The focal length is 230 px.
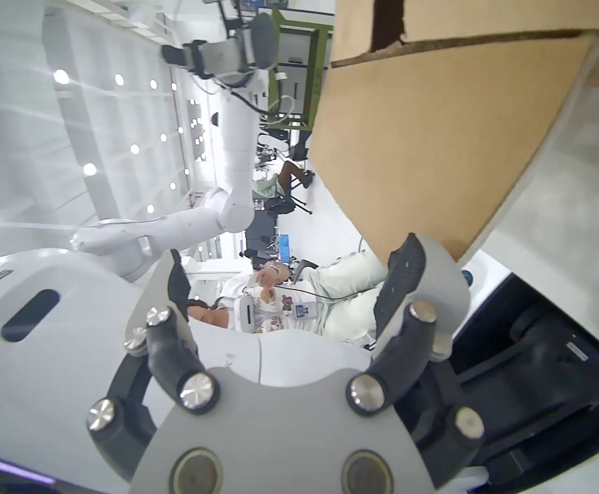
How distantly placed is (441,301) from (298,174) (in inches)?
145.03

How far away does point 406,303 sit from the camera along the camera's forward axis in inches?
3.01

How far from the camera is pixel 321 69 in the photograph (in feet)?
5.17

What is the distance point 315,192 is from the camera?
338.8 cm

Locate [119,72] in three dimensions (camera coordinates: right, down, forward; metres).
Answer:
(-3.413, -3.308, 4.117)

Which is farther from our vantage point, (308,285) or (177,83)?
(177,83)

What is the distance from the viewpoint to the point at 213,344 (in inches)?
11.94

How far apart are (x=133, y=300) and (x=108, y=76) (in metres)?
5.77

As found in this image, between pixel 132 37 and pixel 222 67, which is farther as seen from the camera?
pixel 132 37

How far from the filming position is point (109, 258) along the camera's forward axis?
16.67 inches

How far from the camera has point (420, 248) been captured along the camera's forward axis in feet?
0.29

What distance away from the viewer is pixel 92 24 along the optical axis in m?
3.39

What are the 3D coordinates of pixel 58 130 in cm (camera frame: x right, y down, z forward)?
(-366.0, -170.2, 320.3)

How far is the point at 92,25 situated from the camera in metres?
3.40

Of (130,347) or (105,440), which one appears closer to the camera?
(105,440)

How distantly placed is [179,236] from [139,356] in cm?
50.9

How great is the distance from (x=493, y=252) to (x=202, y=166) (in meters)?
7.06

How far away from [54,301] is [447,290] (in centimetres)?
37.1

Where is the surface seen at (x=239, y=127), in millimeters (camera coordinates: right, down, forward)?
(-110, -234, 464)

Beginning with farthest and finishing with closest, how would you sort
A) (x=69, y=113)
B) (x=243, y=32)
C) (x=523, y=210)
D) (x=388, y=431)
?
(x=69, y=113)
(x=243, y=32)
(x=523, y=210)
(x=388, y=431)

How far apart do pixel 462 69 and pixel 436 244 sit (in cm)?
8.6

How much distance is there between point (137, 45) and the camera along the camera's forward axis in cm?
443.9

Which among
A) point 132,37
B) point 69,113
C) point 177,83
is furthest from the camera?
point 177,83
